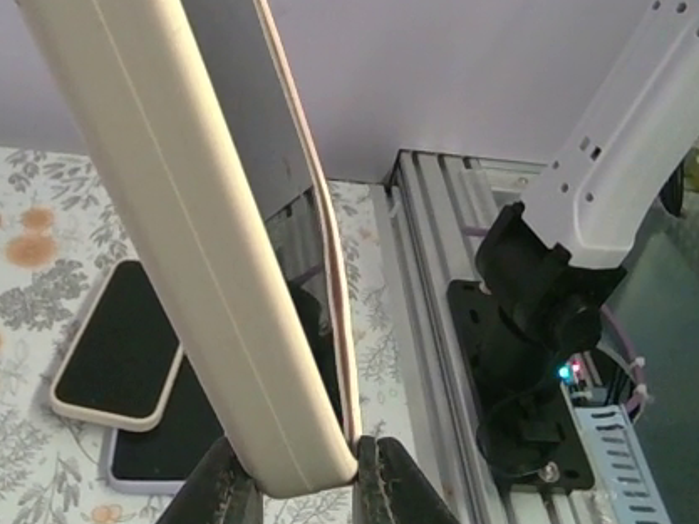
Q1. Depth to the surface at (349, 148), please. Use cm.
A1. 79.9 centimeters

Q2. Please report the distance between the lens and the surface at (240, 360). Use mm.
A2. 74 millimeters

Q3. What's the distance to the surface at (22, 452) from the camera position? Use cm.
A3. 46.0 centimeters

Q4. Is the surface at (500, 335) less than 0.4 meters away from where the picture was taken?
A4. no

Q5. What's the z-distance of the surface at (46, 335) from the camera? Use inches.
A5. 21.0 inches

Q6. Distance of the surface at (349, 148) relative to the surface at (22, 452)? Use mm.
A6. 471 millimeters

